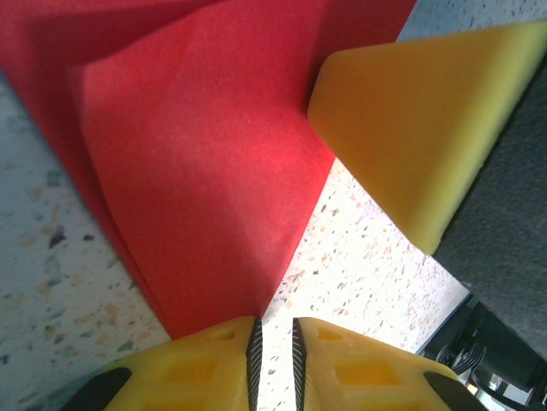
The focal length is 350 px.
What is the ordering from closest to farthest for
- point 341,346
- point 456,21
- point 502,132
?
point 502,132 < point 341,346 < point 456,21

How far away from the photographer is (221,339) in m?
0.075

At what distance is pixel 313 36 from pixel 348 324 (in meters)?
0.113

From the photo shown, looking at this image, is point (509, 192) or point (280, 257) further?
point (280, 257)

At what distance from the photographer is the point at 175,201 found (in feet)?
0.202

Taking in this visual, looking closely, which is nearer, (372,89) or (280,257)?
(372,89)

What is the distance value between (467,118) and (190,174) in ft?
0.147

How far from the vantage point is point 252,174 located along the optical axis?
2.85 inches

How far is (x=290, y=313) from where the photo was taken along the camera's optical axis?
0.105 m

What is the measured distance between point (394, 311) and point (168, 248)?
0.492 ft

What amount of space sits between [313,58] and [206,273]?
0.051 meters

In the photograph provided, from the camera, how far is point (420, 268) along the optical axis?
185 mm

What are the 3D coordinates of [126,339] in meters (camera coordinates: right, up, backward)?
(-0.028, -0.026, -0.066)

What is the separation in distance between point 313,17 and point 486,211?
0.048 m

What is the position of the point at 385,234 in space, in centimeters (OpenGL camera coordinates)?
(4.3, -1.1, -13.4)

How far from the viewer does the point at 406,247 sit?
6.16 inches

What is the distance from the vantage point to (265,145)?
0.072m

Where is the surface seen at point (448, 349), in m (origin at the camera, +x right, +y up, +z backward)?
(0.155, -0.128, -0.304)

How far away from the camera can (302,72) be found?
2.79 inches

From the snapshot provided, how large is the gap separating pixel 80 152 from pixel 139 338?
3.9 centimetres

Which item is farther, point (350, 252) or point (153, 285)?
point (350, 252)

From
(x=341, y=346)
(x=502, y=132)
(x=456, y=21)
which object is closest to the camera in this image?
(x=502, y=132)

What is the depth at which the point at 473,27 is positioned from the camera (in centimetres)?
12.1
